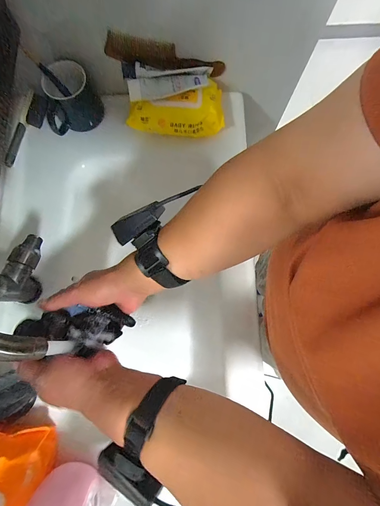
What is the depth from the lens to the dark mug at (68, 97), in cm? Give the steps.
Opposite edges: (62, 59), (62, 135)
Physical span across the line of sight ≈ 14.1 cm
Apparent span = 135 − 59 = 76 px
Focal length ≈ 250 px
Depth = focal length × physical span / apparent span = 250 × 14.1 / 76 = 46.4 cm
